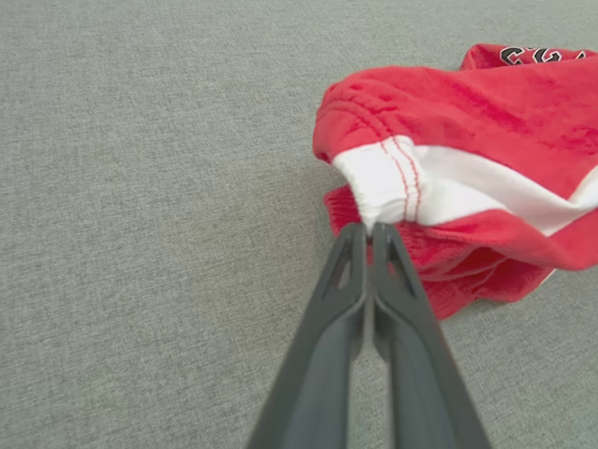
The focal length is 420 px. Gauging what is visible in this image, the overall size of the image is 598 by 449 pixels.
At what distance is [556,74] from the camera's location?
18.9cm

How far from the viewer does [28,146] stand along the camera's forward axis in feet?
0.741

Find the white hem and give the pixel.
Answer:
[384, 191]

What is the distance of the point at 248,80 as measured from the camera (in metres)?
0.269

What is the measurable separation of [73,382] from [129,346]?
23 millimetres

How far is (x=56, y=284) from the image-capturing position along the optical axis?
0.630 ft

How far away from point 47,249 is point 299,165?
12.7 cm

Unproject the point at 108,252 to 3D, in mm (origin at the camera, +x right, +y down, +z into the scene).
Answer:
(-86, 12, 201)

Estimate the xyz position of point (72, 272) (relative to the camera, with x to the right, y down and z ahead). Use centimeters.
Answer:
(-9.9, 2.1, 19.5)

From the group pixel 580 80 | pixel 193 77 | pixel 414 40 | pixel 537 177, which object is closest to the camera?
pixel 537 177

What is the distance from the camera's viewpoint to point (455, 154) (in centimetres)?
12.6

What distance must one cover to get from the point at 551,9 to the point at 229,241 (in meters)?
0.424

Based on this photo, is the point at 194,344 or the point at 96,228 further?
the point at 96,228

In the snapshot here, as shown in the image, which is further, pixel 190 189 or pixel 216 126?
pixel 216 126

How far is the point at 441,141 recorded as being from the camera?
12.8cm

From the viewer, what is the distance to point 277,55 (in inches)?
11.29

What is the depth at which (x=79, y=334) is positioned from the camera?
183 millimetres

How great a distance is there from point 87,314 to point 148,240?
4.0 centimetres
